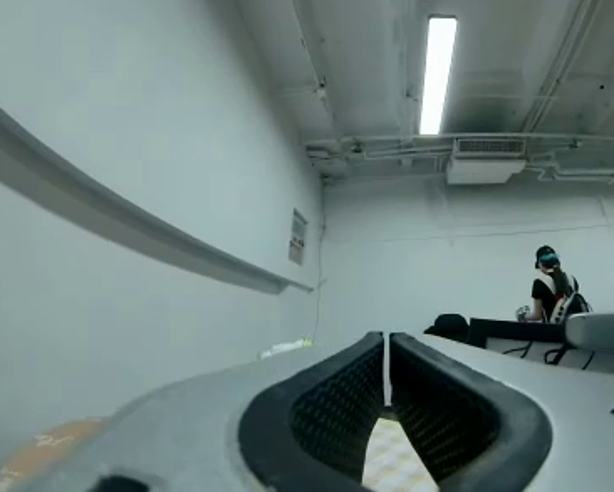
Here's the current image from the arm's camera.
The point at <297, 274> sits 2.80 m from the camera.
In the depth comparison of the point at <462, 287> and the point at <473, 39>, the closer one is the point at <473, 39>.
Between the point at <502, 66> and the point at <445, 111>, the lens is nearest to the point at <502, 66>.
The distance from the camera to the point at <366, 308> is 3.06 m.
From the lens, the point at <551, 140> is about 2.14 m away.
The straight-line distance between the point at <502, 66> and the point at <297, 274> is 3.15 m.
